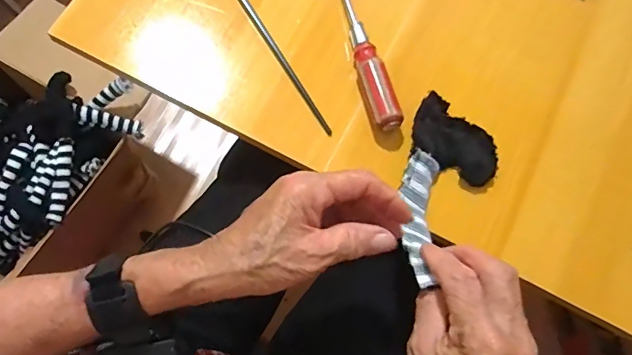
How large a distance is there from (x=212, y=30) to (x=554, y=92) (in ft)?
1.056

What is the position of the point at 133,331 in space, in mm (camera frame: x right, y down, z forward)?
(-124, 105, 292)

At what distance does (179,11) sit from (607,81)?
1.334ft

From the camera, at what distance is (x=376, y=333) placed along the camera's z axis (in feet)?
1.337

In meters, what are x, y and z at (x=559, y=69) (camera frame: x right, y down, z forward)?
(0.219, -0.100, 0.467)

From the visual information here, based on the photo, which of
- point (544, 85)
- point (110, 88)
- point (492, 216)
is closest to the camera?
point (492, 216)

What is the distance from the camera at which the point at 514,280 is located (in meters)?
0.301

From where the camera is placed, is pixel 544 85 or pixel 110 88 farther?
pixel 110 88

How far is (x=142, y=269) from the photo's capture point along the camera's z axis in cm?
27.9

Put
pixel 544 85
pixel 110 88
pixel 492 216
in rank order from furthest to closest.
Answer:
1. pixel 110 88
2. pixel 544 85
3. pixel 492 216

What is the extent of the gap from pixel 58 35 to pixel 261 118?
21.5 cm

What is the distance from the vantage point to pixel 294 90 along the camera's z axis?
0.427 metres

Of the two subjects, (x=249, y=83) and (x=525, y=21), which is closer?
(x=249, y=83)

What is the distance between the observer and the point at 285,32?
0.450 meters

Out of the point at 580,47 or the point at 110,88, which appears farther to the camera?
the point at 110,88

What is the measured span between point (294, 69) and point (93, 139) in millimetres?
375

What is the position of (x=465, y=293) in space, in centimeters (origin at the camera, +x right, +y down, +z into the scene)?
(8.6, 7.0, 29.0)

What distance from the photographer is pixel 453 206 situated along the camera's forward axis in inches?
16.19

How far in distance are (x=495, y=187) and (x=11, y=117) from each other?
0.684 m

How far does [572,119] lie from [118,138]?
56.6cm

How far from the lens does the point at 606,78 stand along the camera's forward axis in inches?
18.59

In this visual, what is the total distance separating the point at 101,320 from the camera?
0.276m

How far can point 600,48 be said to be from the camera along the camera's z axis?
47.9cm
